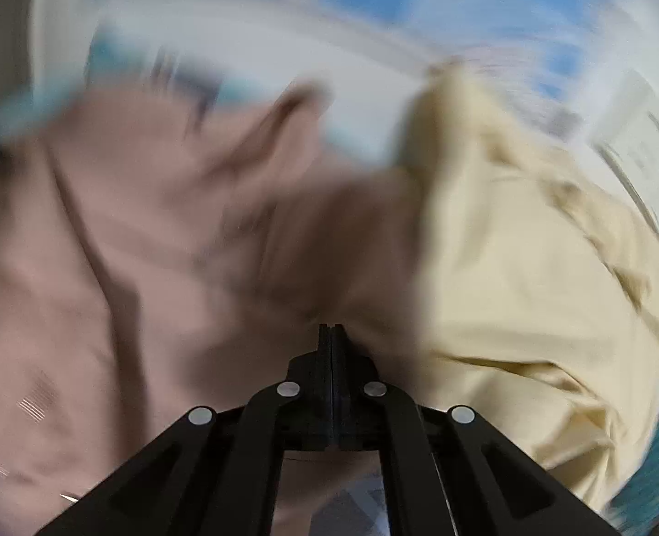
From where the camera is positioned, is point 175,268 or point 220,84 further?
point 220,84

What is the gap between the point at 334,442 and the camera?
0.219 ft

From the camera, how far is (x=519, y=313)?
0.126 metres

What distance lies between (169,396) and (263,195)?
11.7 centimetres

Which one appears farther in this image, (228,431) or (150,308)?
(150,308)

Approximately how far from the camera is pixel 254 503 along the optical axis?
3.9 cm

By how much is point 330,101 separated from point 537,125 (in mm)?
179

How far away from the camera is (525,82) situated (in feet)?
0.447

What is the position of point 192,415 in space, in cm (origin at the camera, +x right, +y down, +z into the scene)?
(-3.8, 4.2, 6.5)

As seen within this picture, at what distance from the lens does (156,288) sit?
0.409 feet

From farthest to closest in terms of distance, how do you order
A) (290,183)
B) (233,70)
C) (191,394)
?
(233,70), (290,183), (191,394)

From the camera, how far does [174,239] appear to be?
0.135 m

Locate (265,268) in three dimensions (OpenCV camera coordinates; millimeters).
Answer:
(-33, 0, 145)

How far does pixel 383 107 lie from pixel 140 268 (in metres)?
0.218

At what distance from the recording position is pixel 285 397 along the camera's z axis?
0.245ft

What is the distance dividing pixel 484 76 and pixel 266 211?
18.7cm

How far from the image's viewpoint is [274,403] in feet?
0.236

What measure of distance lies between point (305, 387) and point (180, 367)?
0.072 meters

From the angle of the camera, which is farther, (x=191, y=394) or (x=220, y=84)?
(x=220, y=84)

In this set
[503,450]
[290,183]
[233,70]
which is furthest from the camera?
[233,70]

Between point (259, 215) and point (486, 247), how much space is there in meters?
0.122

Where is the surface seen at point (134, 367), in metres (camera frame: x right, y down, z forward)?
(-0.093, 0.048, 0.106)

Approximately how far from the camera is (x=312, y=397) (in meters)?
0.079
